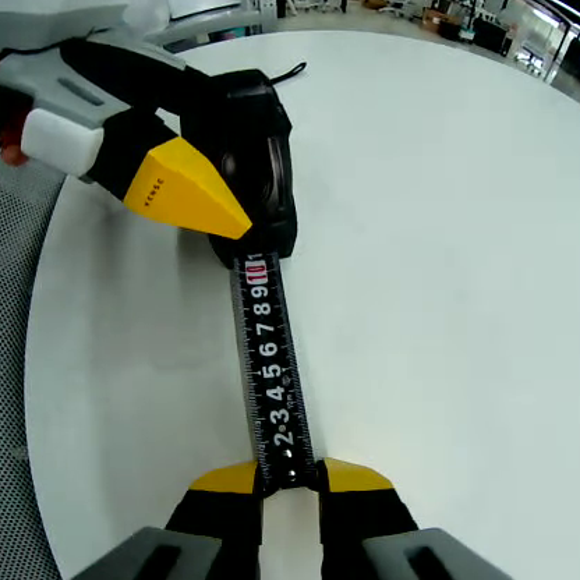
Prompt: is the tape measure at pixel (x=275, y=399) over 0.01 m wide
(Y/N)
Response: Y

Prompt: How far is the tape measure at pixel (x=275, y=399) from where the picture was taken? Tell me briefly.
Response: The z-distance from the camera to the tape measure at pixel (x=275, y=399) is 0.120 m.

